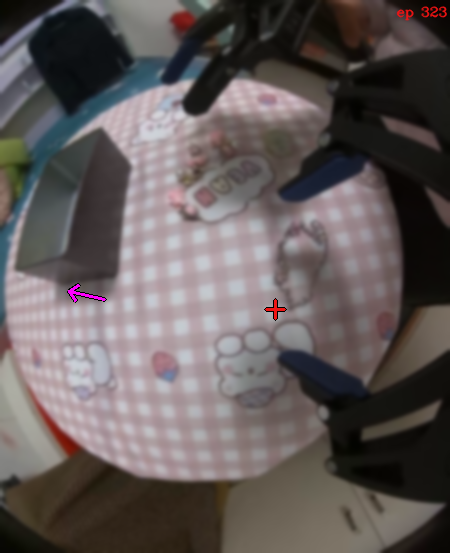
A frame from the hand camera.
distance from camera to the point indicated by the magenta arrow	7.5 inches
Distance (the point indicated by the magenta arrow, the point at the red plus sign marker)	8.3 inches
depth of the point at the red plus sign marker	6.1 inches
